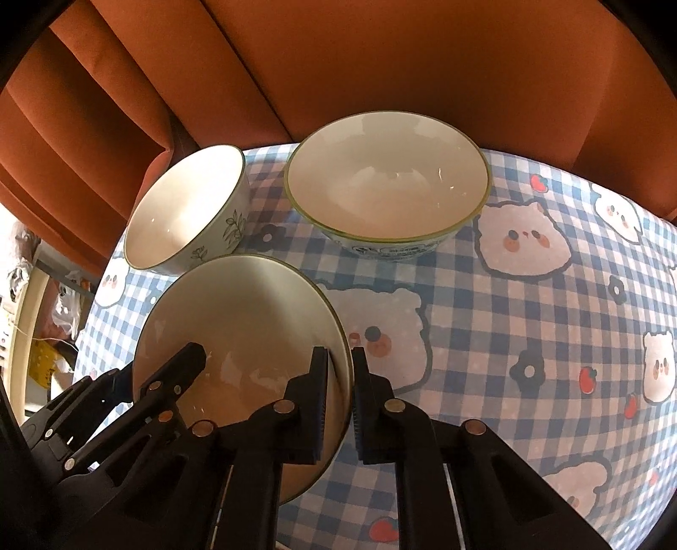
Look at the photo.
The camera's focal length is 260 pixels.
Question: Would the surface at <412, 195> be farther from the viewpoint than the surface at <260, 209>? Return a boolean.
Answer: False

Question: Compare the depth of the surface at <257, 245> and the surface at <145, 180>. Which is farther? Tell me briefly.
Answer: The surface at <145, 180>, it's more distant.

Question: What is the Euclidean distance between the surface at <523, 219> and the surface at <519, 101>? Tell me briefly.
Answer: ~11.8 cm

